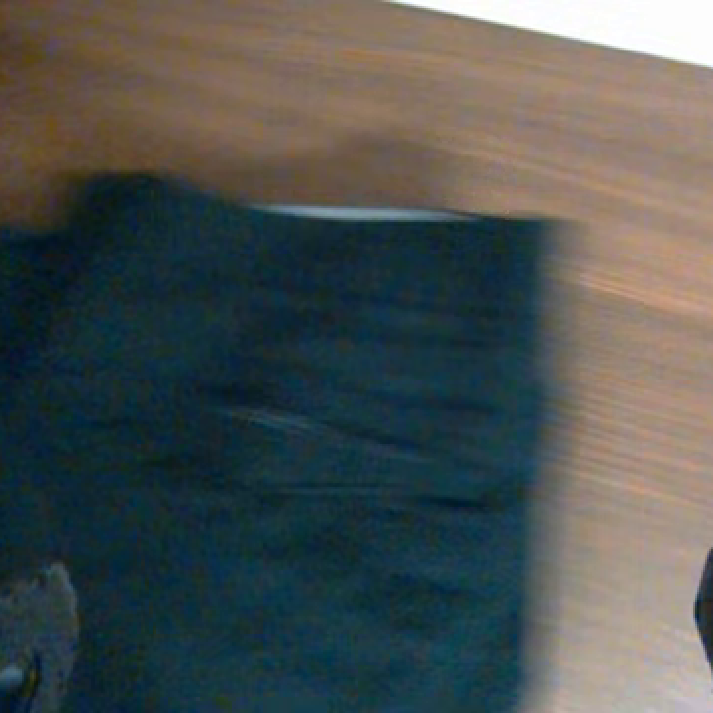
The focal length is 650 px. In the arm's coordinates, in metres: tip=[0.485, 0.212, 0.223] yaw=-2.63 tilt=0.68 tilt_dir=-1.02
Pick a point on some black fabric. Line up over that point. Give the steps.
Black fabric: pixel (216, 383)
Where the gripper would land: (403, 531)
Gap right in the image ≈ -0.088 m
Gap up in the image ≈ 0.066 m
Image right, in the arm's axes = (cos(yaw), sin(yaw)) = (cos(-2.63), sin(-2.63)) = (-0.872, -0.490)
Image up, in the arm's axes = (-sin(yaw), cos(yaw)) = (0.490, -0.872)
Move = gap right × image right + gap up × image up = -0.088 × (-0.872, -0.490) + 0.066 × (0.490, -0.872) = (0.109, -0.014) m
New position = tip + move = (0.485, 0.212) + (0.109, -0.014) = (0.594, 0.198) m
Length of the move = √(0.109² + (-0.014)²) = 0.110 m
Already lined up (within 0.02 m)? 0.110 ≥ 0.02, so no
